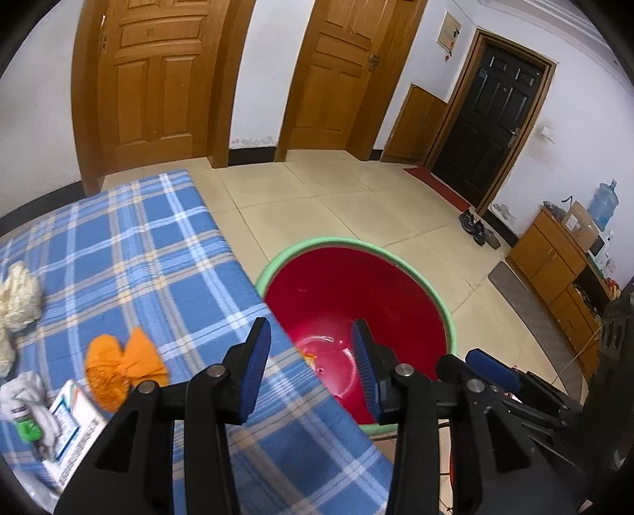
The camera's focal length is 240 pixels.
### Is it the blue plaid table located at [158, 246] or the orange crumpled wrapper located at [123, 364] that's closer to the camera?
orange crumpled wrapper

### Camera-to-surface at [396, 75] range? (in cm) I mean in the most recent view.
150.3

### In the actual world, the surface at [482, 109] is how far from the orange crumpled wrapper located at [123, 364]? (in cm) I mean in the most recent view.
308.2

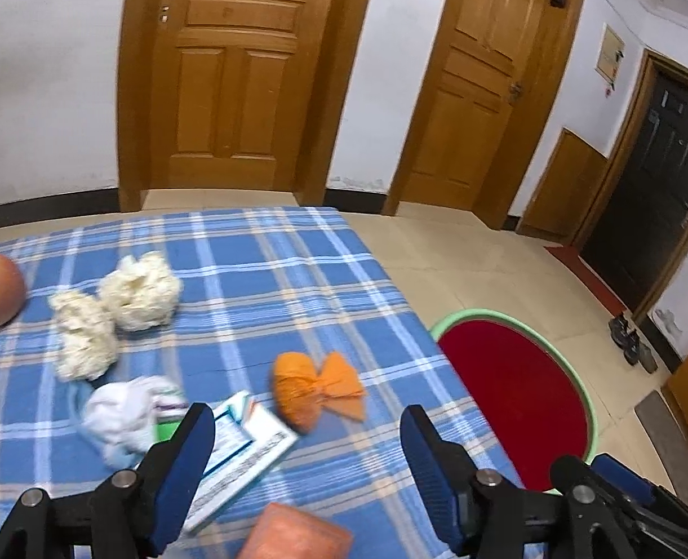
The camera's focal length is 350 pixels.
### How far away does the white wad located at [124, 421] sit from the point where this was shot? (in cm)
14.9

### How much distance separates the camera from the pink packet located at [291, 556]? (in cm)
11.5

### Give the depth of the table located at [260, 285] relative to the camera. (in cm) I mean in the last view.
31.8

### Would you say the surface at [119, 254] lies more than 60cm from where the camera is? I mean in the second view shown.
no

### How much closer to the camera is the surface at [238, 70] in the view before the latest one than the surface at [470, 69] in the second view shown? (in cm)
66.0

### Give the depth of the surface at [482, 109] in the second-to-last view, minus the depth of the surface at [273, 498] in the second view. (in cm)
159.6

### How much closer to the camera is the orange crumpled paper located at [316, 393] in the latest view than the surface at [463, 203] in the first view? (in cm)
195.5

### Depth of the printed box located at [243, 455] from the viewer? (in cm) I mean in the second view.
17.3

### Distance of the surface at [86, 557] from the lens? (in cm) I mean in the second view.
10.2

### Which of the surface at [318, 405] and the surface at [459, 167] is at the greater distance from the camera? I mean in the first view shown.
surface at [459, 167]

